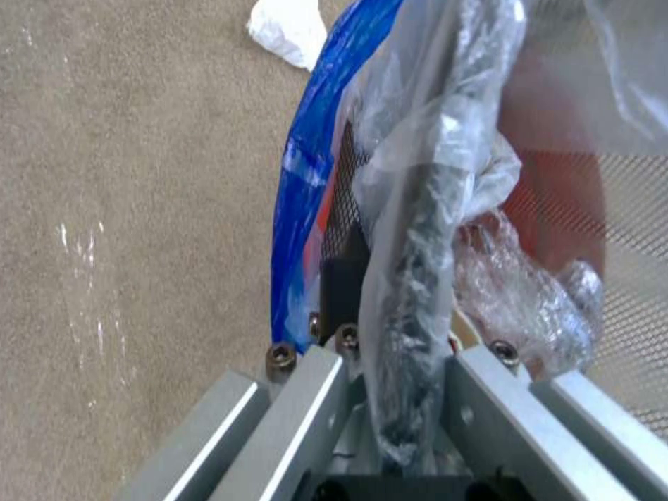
For this image, determine the depth of point (322, 440). Tell me briefly. Looking through the camera, point (322, 440) is about 84 mm away.
depth from camera for point (289, 423)
Tell me briefly. The scene depth at point (289, 423) is 75 mm.
How far is point (541, 435) from where the picture was taken? Tell me briefly. From the lens, point (541, 435) is about 67 mm away.
